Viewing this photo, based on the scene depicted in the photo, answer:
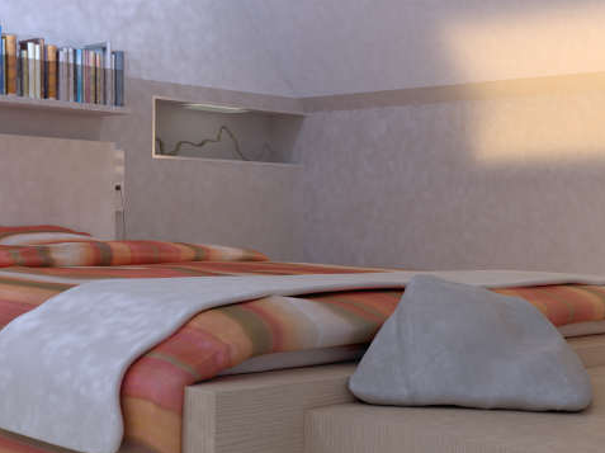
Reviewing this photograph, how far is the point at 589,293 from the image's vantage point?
2980 millimetres

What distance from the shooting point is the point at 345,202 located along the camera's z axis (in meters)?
6.03

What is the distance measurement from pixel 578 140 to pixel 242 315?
3.19m

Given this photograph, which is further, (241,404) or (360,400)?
(360,400)

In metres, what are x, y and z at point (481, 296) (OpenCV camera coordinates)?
(0.38, 0.15, 2.38)

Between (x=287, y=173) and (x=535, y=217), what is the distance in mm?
1556

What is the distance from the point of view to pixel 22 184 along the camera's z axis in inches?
195

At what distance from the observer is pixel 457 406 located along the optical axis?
2128 millimetres

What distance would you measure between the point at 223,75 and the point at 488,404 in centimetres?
400

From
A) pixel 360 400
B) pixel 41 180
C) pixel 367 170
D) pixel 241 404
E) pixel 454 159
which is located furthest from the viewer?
pixel 367 170

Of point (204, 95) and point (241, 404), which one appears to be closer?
point (241, 404)

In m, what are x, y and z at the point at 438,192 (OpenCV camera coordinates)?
(0.67, -0.17, 5.56)

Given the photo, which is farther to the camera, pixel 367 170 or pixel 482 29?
pixel 367 170

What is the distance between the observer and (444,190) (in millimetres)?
5535

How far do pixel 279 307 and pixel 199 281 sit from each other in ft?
0.96

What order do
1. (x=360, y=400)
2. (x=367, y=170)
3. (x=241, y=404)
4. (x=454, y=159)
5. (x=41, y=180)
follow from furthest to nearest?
1. (x=367, y=170)
2. (x=454, y=159)
3. (x=41, y=180)
4. (x=360, y=400)
5. (x=241, y=404)

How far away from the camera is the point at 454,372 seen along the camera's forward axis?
2104 millimetres

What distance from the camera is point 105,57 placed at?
16.9 feet

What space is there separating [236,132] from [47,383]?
4205 millimetres

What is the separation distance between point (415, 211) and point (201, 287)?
342 cm

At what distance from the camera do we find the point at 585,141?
16.3ft

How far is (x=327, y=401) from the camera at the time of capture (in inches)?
83.2

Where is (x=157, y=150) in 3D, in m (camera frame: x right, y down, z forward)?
(-0.75, -0.39, 5.94)
